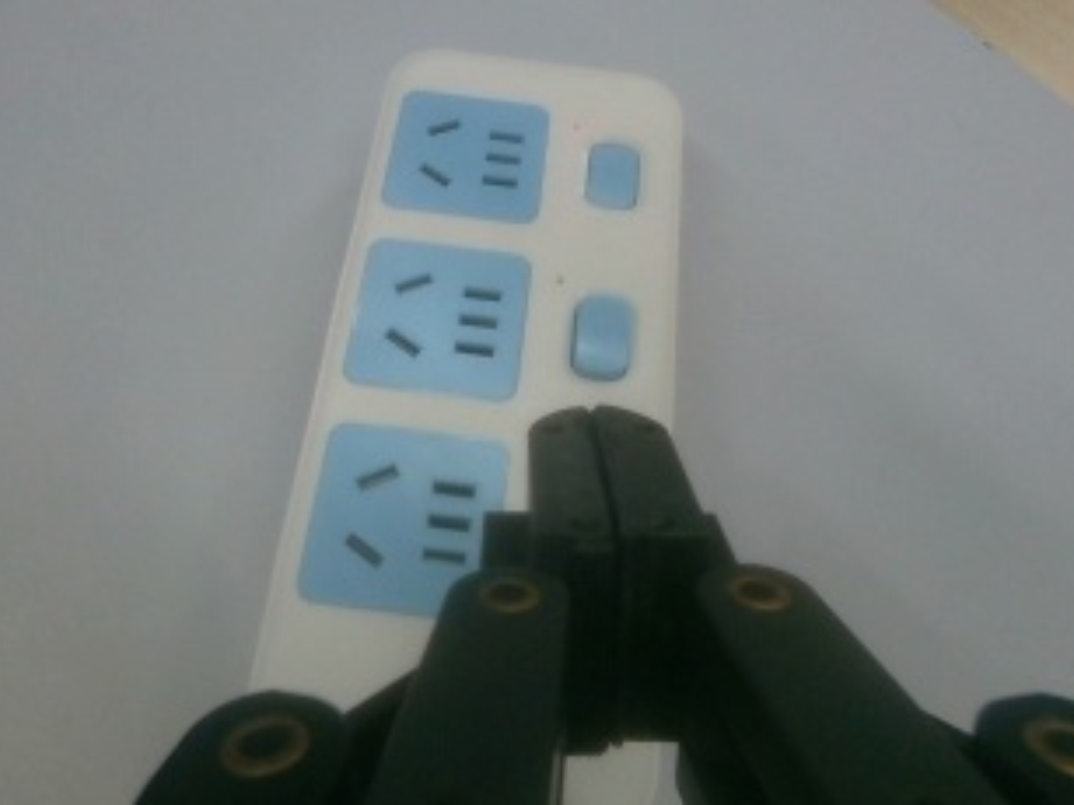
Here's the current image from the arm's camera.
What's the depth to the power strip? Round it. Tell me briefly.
7 inches from the camera.
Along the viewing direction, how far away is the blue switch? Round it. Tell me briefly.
6 inches or so.
